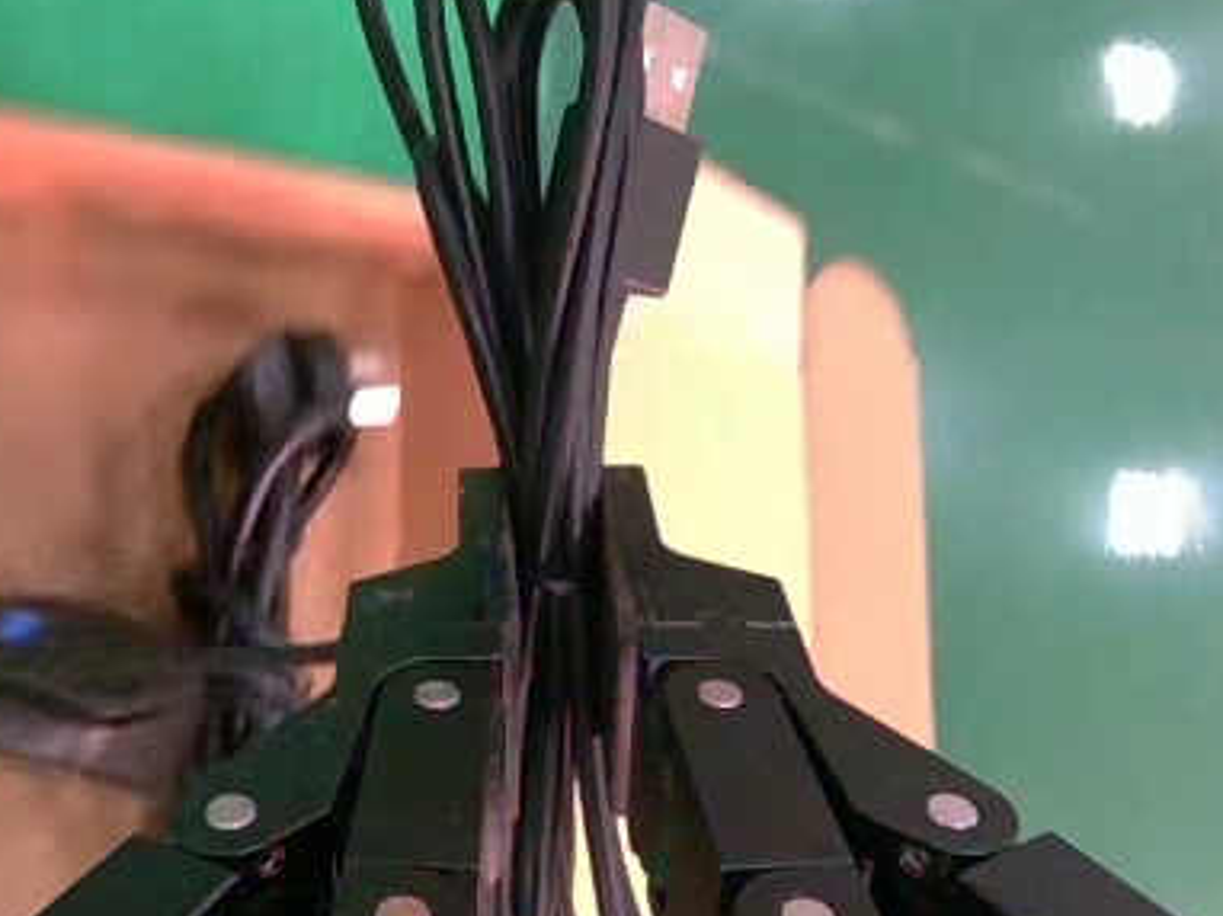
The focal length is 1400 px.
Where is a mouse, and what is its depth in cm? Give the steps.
Location: (27, 677)
Endpoints: (4, 757), (41, 598)
Size in pixels = sqrt((41 - 4)^2 + (757 - 598)^2) = 163 px
True size: about 3.8 cm
Depth = focal length * true size / size in pixels = 1400 * 3.8 / 163 = 32.6 cm
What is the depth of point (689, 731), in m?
0.108
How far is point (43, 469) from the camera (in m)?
0.339
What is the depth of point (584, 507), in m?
0.144
